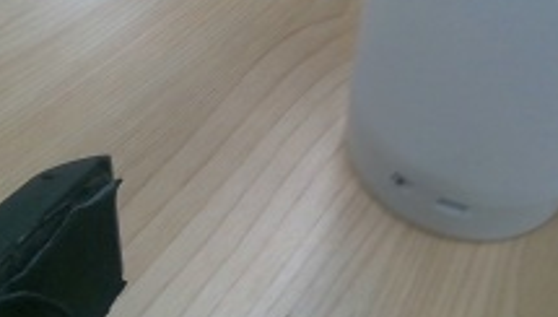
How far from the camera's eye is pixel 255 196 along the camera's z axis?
0.190m

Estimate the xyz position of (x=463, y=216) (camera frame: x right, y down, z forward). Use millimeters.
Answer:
(55, 18, 167)

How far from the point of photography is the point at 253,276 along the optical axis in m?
0.173

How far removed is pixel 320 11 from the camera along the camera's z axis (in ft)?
0.802

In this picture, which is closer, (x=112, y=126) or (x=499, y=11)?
(x=499, y=11)

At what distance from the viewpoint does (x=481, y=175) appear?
0.494ft

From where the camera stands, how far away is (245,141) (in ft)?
0.664

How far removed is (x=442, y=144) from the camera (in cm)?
15.0

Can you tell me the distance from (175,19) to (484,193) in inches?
5.84

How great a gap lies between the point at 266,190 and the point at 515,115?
87 mm

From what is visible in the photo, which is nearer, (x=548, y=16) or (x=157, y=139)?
(x=548, y=16)

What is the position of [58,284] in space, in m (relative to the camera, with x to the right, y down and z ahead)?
(-0.029, 0.017, 0.075)

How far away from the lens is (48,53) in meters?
0.227

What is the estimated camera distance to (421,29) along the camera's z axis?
0.133 metres

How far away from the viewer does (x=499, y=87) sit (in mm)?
127

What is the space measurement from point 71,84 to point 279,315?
12.0 cm

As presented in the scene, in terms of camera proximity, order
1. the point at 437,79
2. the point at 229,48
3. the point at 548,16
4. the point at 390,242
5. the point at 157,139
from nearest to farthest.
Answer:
the point at 548,16
the point at 437,79
the point at 390,242
the point at 157,139
the point at 229,48

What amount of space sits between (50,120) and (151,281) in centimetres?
7.6

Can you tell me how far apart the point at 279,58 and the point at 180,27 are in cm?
4.5

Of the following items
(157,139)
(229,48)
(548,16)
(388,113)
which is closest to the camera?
(548,16)

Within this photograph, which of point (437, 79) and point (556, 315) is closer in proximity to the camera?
point (437, 79)

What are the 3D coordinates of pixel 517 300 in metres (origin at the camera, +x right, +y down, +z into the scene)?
(0.073, 0.043, 0.169)

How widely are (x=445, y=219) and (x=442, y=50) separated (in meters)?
0.060
